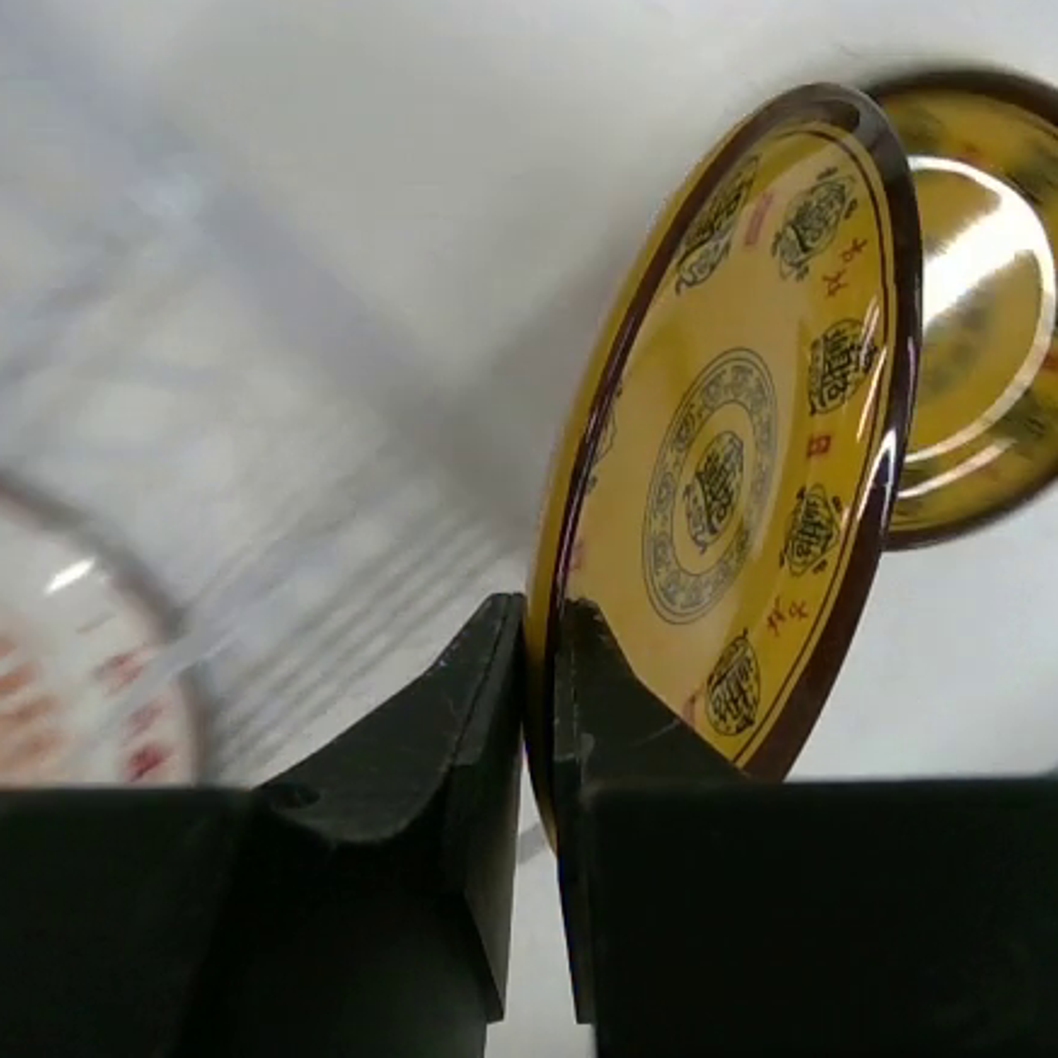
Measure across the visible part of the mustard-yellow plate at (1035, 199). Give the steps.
Actual span ≈ 13.3 cm
Edge pixels: (1012, 76), (1028, 500)
Apparent span = √((1028 − 1012)² + (500 − 76)²) = 424 px
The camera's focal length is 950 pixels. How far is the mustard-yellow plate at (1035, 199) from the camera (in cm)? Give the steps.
Depth = focal length × actual span ÷ apparent span = 950 × 13.3 ÷ 424 = 29.8 cm
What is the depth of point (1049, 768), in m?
0.388
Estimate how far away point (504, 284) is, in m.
0.290
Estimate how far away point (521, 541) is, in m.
0.332
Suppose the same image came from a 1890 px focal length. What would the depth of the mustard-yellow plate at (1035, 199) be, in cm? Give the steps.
Depth = focal length × actual span ÷ apparent span = 1890 × 13.3 ÷ 424 = 59.3 cm
